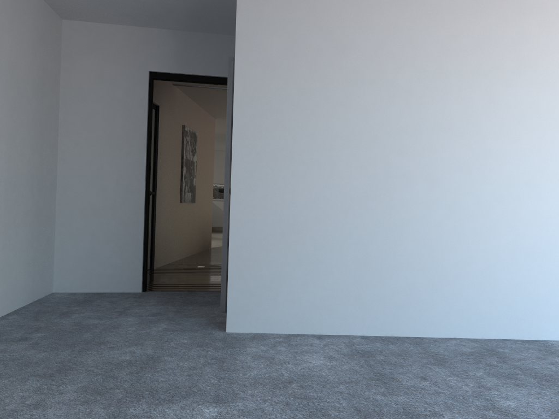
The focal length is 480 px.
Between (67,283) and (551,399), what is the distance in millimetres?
4082

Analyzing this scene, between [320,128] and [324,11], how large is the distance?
79 cm

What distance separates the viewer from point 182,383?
7.73 ft

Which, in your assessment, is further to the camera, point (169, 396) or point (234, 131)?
point (234, 131)

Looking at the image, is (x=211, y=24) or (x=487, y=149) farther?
(x=211, y=24)

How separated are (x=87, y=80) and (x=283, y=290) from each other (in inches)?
113

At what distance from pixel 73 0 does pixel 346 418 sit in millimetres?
3924

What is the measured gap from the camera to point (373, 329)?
320 cm

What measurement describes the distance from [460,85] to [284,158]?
129 cm

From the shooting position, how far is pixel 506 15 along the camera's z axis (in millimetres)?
3113

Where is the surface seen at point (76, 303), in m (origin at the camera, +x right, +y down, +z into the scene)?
(-1.66, 0.77, 4.17)

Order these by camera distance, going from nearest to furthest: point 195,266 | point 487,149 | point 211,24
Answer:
point 487,149
point 211,24
point 195,266

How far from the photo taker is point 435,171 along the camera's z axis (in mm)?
3160

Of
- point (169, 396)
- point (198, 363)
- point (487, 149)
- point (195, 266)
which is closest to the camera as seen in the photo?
point (169, 396)

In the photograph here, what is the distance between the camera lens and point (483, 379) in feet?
7.79

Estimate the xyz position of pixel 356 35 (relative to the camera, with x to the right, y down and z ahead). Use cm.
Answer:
(52, -118, 320)

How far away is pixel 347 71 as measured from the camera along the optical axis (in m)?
3.21

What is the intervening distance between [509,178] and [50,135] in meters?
3.82

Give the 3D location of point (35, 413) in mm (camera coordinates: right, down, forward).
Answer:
(-966, 812, 2041)

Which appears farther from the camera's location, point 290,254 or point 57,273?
point 57,273

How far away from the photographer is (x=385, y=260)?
126 inches

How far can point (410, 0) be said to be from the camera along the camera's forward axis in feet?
10.4

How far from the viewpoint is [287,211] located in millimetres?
3245
